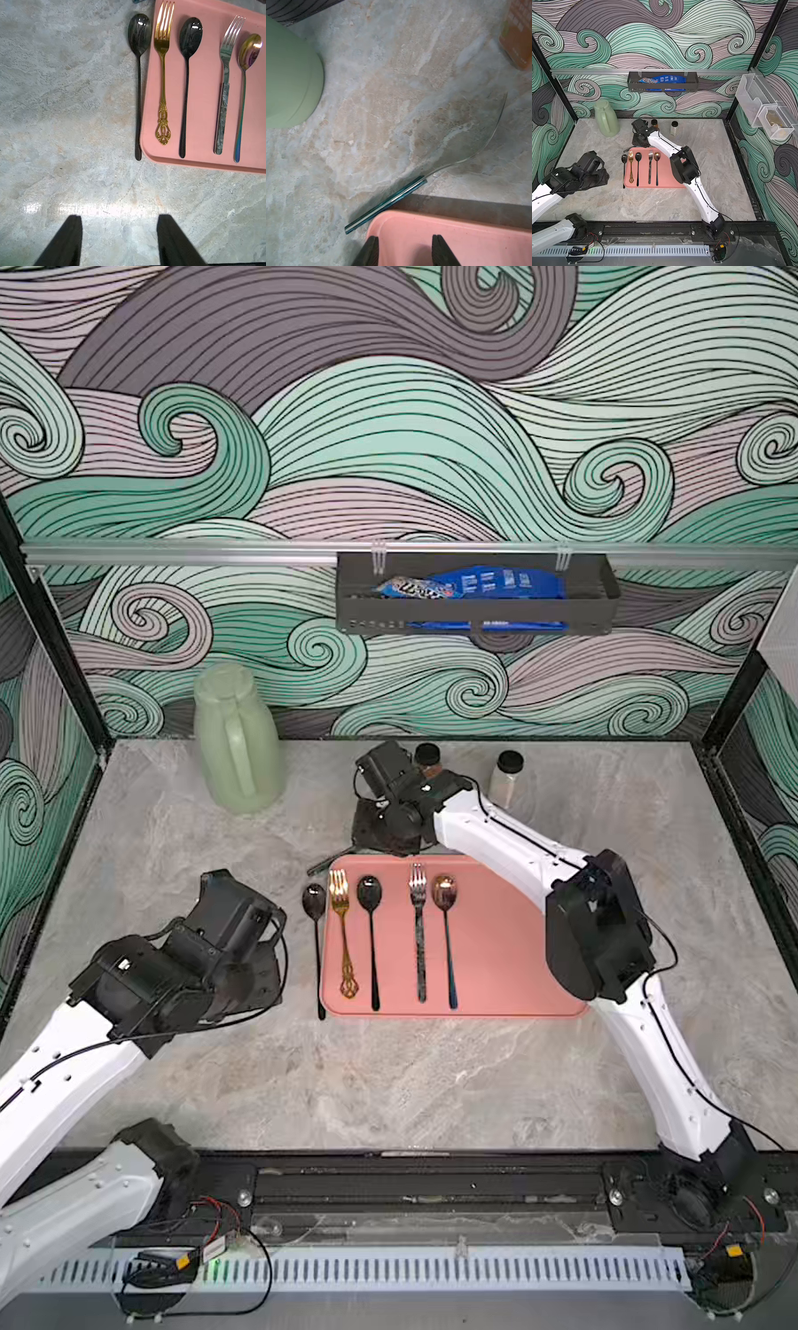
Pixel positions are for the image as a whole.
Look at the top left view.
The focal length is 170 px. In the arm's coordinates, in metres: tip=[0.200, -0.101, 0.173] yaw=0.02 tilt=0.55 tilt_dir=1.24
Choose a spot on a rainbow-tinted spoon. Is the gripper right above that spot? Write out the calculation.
Rainbow-tinted spoon: pixel (243, 90)
Going straight down, the gripper lands at: (98, 165)
Error right in the picture ~ 0.265 m
Error up in the picture ~ 0.117 m
Picture right, in the arm's axes = (cos(yaw), sin(yaw)) = (cos(0.02), sin(0.02)) = (1.000, 0.020)
Picture up, in the arm's axes = (-sin(yaw), cos(yaw)) = (-0.020, 1.000)
Move = error right * picture right + error up * picture up = 0.265 * (1.000, 0.020) + 0.117 * (-0.020, 1.000) = (0.263, 0.122) m
New position = tip + move = (0.200, -0.101) + (0.263, 0.122) = (0.463, 0.021) m
Length of the move = sqrt(0.263**2 + 0.122**2) = 0.290 m
Lined up (within 0.02 m)? 0.290 >= 0.02, so no
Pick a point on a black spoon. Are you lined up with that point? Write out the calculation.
Black spoon: pixel (185, 85)
Going straight down, the gripper lands at: (98, 165)
Error right in the picture ~ 0.148 m
Error up in the picture ~ 0.120 m
Picture right, in the arm's axes = (cos(yaw), sin(yaw)) = (cos(0.02), sin(0.02)) = (1.000, 0.020)
Picture up, in the arm's axes = (-sin(yaw), cos(yaw)) = (-0.020, 1.000)
Move = error right * picture right + error up * picture up = 0.148 * (1.000, 0.020) + 0.120 * (-0.020, 1.000) = (0.146, 0.123) m
New position = tip + move = (0.200, -0.101) + (0.146, 0.123) = (0.346, 0.022) m
Length of the move = sqrt(0.146**2 + 0.123**2) = 0.191 m
Lined up (within 0.02 m)? 0.191 >= 0.02, so no
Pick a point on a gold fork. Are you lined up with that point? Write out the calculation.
Gold fork: pixel (162, 72)
Going straight down, the gripper lands at: (98, 165)
Error right in the picture ~ 0.105 m
Error up in the picture ~ 0.139 m
Picture right, in the arm's axes = (cos(yaw), sin(yaw)) = (cos(0.02), sin(0.02)) = (1.000, 0.020)
Picture up, in the arm's axes = (-sin(yaw), cos(yaw)) = (-0.020, 1.000)
Move = error right * picture right + error up * picture up = 0.105 * (1.000, 0.020) + 0.139 * (-0.020, 1.000) = (0.102, 0.141) m
New position = tip + move = (0.200, -0.101) + (0.102, 0.141) = (0.302, 0.040) m
Length of the move = sqrt(0.102**2 + 0.141**2) = 0.174 m
Lined up (within 0.02 m)? 0.174 >= 0.02, so no
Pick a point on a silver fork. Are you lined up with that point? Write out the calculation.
Silver fork: pixel (225, 78)
Going straight down, the gripper lands at: (98, 165)
Error right in the picture ~ 0.225 m
Error up in the picture ~ 0.136 m
Picture right, in the arm's axes = (cos(yaw), sin(yaw)) = (cos(0.02), sin(0.02)) = (1.000, 0.020)
Picture up, in the arm's axes = (-sin(yaw), cos(yaw)) = (-0.020, 1.000)
Move = error right * picture right + error up * picture up = 0.225 * (1.000, 0.020) + 0.136 * (-0.020, 1.000) = (0.222, 0.141) m
New position = tip + move = (0.200, -0.101) + (0.222, 0.141) = (0.422, 0.040) m
Length of the move = sqrt(0.222**2 + 0.141**2) = 0.263 m
Lined up (within 0.02 m)? 0.263 >= 0.02, so no
